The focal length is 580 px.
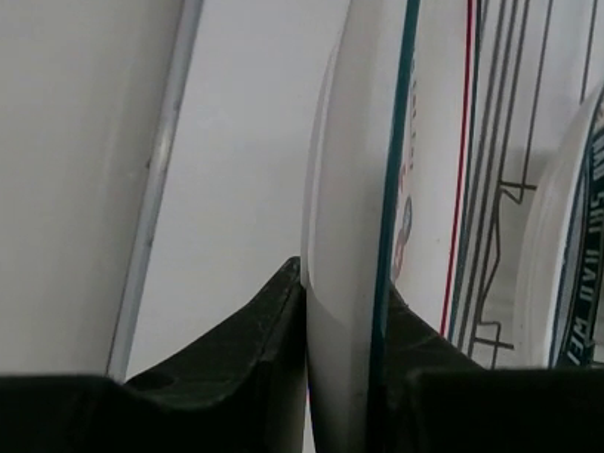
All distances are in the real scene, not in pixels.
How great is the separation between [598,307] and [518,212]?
0.083 metres

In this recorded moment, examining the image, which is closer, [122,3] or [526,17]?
[526,17]

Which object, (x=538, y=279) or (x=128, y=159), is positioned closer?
(x=538, y=279)

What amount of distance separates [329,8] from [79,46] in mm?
194

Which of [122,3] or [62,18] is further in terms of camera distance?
[122,3]

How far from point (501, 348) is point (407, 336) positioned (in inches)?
13.08

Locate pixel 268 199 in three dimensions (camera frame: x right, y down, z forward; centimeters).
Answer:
(-2.6, -2.2, 46.3)

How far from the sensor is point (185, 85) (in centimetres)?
50.0

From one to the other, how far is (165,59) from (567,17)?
0.341m

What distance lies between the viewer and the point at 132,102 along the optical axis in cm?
51.3

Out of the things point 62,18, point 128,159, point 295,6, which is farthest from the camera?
point 128,159

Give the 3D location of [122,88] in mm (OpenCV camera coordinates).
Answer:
(-152, -118, 502)

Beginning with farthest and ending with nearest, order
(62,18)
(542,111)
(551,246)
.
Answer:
(62,18)
(542,111)
(551,246)

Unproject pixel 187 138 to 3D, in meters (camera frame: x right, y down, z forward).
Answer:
(-0.095, -0.074, 0.491)

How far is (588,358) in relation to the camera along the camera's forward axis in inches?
13.93

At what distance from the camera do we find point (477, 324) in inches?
15.76

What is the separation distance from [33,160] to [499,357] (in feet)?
1.170

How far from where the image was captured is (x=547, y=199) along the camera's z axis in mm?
225

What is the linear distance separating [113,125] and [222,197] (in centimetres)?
11.6

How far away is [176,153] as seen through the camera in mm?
493

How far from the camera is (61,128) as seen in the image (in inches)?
17.59

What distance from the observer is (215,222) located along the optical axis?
0.476 m

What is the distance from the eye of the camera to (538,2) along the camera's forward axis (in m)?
0.409
